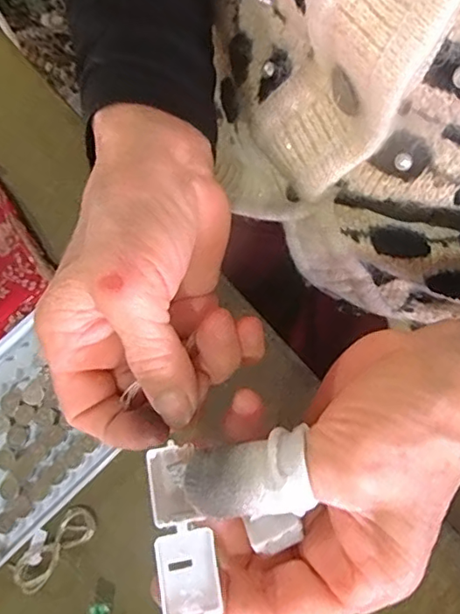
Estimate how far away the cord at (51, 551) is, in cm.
28.0
